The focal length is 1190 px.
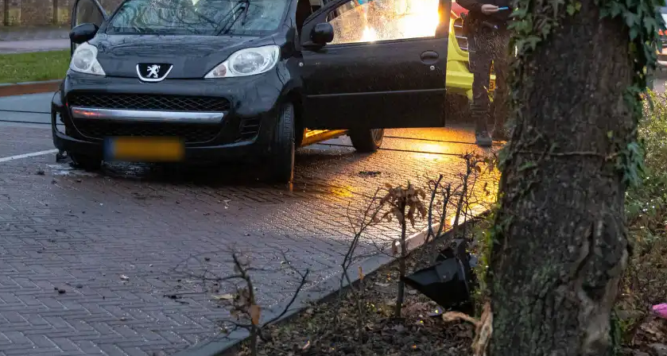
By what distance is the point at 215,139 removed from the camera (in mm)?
9043

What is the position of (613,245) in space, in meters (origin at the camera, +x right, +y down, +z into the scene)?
(0.92, 0.22, 3.89)

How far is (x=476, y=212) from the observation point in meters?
8.38

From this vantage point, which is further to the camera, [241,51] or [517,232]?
[241,51]

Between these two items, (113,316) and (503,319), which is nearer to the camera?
(503,319)

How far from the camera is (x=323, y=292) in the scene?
591 centimetres

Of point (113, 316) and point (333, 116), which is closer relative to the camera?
point (113, 316)

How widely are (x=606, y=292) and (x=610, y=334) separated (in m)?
0.18

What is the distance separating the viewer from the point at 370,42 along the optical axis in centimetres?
1017

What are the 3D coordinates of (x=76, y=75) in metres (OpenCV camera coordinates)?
(-2.01, -0.80, 9.34)

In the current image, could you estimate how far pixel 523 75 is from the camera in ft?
13.0

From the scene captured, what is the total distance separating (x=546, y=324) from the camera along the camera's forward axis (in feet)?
12.8

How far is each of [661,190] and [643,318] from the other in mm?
2403

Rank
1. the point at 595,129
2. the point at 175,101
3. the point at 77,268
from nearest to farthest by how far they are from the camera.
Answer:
the point at 595,129 < the point at 77,268 < the point at 175,101

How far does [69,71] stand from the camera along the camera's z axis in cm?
951

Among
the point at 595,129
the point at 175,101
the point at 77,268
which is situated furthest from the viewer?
the point at 175,101

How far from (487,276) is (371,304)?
175 centimetres

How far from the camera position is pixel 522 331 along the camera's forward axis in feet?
12.9

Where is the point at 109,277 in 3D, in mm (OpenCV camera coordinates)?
(-1186, 528, 6291)

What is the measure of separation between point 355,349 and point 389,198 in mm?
751

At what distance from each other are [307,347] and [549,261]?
1.49 metres

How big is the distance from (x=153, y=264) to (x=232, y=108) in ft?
8.48

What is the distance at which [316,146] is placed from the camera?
12.5 m
